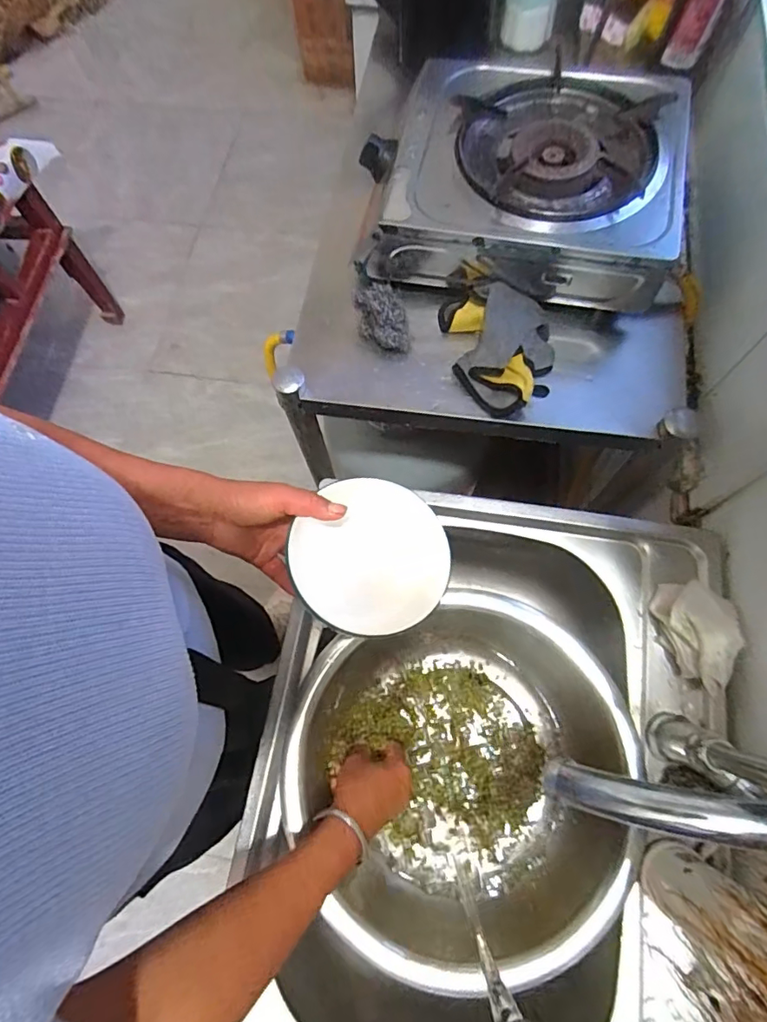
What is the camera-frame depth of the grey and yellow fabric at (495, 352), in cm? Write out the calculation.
Edges: (474, 292), (526, 404)
Actual size parallel to the image plane ≈ 14.7 cm
Size in pixels = √((526 - 474)² + (404 - 292)²) = 123 px
Focal length ≈ 520 px
Distance from the camera = focal length · actual size / size in pixels = 520 · 14.7 / 123 = 62.1 cm
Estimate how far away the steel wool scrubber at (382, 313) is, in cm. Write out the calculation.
Edges: (383, 283), (383, 352)
Actual size parallel to the image plane ≈ 8.5 cm
Size in pixels = 352 - 283 = 69 px
Distance from the camera = focal length · actual size / size in pixels = 520 · 8.5 / 69 = 64.1 cm
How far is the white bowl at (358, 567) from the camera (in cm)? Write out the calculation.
Edges: (285, 557), (451, 557)
Actual size parallel to the image plane ≈ 14.8 cm
Size in pixels = 451 - 285 = 166 px
Distance from the camera = focal length · actual size / size in pixels = 520 · 14.8 / 166 = 46.4 cm
